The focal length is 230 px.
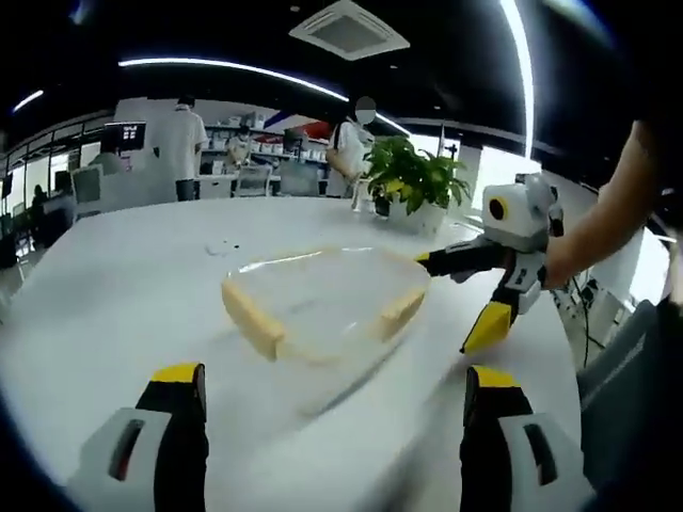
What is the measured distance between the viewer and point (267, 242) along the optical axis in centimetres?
43.2

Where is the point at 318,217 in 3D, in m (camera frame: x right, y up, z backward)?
(-0.067, 0.150, -0.725)

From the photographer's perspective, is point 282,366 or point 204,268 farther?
point 204,268

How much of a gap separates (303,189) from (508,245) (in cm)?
253.0

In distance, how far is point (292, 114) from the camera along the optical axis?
4873 millimetres

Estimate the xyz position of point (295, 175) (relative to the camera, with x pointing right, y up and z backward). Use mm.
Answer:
(-498, 997, -2403)

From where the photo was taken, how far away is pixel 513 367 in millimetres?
186

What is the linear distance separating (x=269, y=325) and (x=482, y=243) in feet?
0.80

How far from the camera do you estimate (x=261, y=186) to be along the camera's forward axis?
2.91 meters

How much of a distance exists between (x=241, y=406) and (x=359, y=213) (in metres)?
0.87

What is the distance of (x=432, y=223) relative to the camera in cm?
68.5

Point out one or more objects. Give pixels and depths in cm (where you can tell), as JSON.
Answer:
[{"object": "white table", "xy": [116, 289]}, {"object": "clear plastic container", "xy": [320, 304]}, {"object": "potted plant", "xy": [410, 181], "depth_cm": 64.0}]

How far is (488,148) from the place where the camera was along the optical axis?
4.22 meters

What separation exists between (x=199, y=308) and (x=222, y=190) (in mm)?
2905

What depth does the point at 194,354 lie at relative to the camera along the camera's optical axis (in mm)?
153

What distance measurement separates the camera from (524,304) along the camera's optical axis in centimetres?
13.7

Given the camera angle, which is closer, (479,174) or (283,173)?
(283,173)

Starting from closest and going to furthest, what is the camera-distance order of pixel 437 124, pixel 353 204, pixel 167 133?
pixel 353 204, pixel 167 133, pixel 437 124
